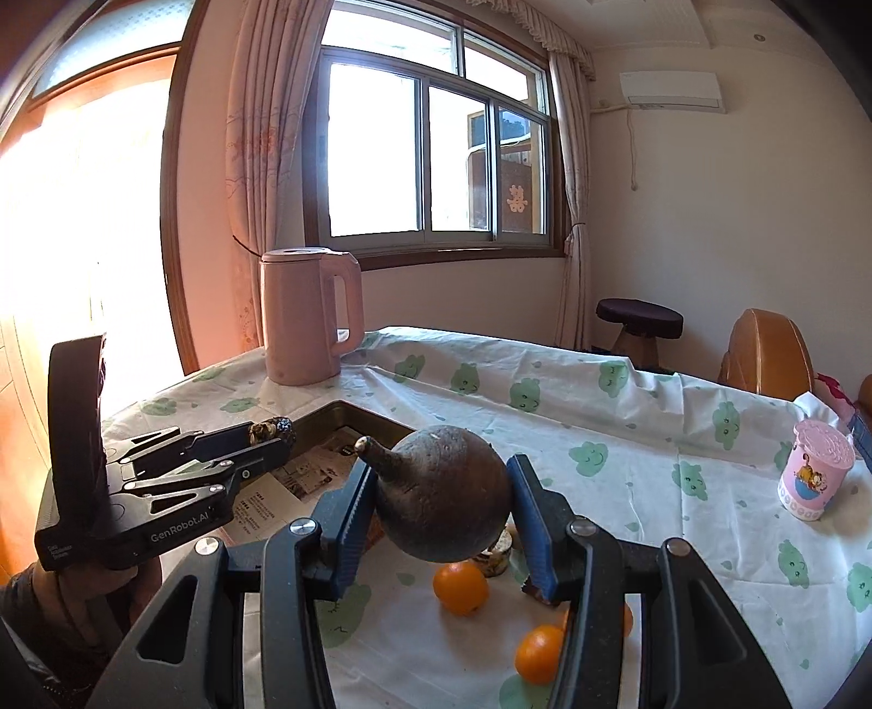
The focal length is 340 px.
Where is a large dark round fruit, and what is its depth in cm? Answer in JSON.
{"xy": [443, 496], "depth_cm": 9.1}
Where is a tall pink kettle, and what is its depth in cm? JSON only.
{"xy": [298, 294], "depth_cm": 47.3}
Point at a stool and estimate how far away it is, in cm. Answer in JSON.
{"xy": [646, 321], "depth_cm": 168.4}
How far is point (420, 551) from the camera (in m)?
0.094
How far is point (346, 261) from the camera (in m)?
0.471
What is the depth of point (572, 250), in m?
2.125
